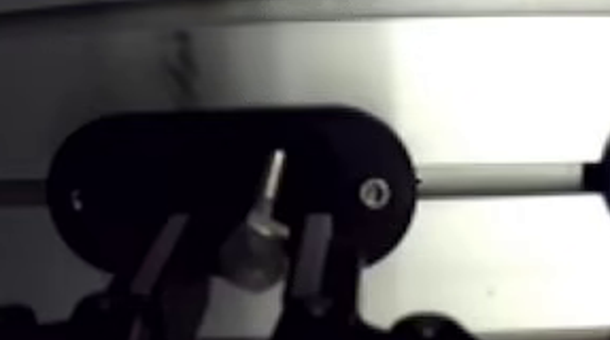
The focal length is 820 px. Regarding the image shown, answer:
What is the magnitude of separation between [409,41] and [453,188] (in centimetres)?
4.4

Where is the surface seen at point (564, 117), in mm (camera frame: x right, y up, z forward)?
(71, 14, 215)

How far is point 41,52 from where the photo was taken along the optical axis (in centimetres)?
22.7

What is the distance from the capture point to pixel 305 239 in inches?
6.45

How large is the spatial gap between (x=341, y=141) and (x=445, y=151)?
29 millimetres

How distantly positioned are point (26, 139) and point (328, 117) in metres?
0.091

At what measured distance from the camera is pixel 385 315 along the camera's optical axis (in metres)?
0.232

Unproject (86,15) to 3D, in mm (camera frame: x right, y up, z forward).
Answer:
(-64, 44, 229)

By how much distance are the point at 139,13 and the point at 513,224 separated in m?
0.122

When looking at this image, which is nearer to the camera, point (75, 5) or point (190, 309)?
point (190, 309)

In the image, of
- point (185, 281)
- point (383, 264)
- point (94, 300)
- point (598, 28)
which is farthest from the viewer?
point (383, 264)

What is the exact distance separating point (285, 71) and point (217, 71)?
0.019 m

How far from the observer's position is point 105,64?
226mm

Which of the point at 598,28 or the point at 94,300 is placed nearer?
the point at 94,300

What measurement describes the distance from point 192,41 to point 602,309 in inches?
5.52

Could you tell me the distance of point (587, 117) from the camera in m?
0.214

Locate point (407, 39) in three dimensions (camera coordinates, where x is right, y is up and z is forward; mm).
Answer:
(27, 35, 215)

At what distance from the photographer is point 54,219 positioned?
0.225 metres

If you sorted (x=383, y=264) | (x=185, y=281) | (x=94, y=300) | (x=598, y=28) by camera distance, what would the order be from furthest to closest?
(x=383, y=264)
(x=598, y=28)
(x=185, y=281)
(x=94, y=300)

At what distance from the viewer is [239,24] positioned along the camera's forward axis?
0.220 m

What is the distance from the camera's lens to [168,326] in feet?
0.481

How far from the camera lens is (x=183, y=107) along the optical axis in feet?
0.740

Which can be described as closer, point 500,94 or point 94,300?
point 94,300
